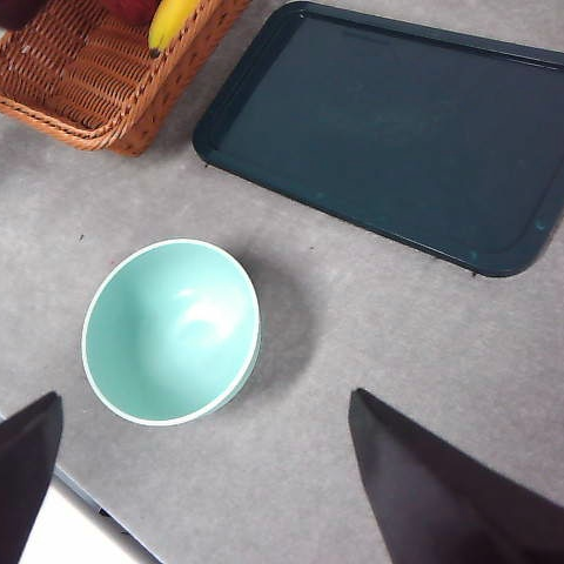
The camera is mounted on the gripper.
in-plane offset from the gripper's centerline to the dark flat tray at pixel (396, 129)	Right by 136 millimeters, then up by 35 millimeters
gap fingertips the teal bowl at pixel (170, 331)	263 millimeters
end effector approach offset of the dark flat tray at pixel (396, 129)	288 millimeters
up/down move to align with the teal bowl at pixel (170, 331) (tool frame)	Down by 102 millimeters
